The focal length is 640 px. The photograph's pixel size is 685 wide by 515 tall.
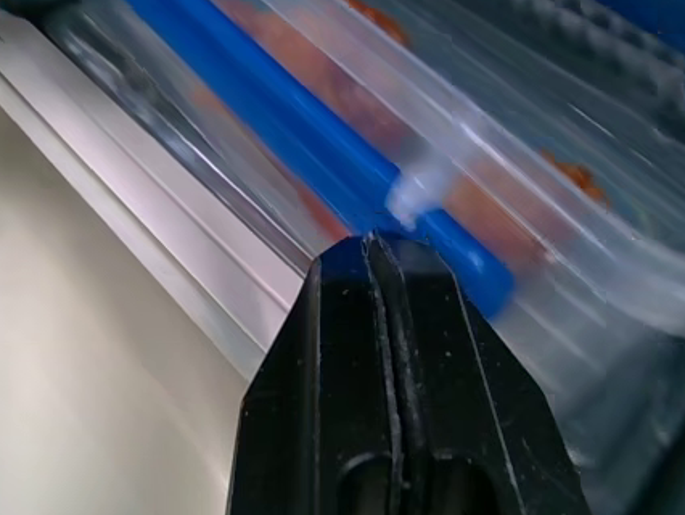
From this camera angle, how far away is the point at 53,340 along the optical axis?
178mm

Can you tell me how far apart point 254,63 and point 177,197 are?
3.7 centimetres

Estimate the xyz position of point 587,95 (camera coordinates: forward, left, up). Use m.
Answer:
(0.282, -0.111, 0.073)

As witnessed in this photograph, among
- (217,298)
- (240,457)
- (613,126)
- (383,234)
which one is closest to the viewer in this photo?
(240,457)

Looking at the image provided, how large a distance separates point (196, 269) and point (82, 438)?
0.190ft

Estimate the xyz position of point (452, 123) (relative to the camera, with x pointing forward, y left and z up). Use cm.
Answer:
(10.8, -1.9, 2.3)

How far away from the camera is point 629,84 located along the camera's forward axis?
0.926ft

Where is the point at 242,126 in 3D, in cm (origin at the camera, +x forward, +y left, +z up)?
(14.8, 2.4, 3.1)

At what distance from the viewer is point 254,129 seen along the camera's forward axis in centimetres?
14.5

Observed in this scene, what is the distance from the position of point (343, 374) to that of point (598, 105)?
10.09 inches

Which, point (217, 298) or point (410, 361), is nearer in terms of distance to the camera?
point (410, 361)

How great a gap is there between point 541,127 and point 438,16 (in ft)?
0.28

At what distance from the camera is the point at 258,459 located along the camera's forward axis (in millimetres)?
59

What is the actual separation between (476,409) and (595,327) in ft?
0.18

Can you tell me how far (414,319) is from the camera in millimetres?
69

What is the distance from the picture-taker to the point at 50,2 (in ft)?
0.58

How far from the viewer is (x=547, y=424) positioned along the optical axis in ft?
0.21

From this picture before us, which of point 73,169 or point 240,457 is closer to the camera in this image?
point 240,457

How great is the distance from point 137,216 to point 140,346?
4.9cm

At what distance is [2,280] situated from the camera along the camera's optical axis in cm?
18.8

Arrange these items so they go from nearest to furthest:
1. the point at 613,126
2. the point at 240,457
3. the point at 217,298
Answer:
the point at 240,457, the point at 217,298, the point at 613,126

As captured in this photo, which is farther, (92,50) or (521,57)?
(521,57)

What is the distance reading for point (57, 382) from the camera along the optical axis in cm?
17.0
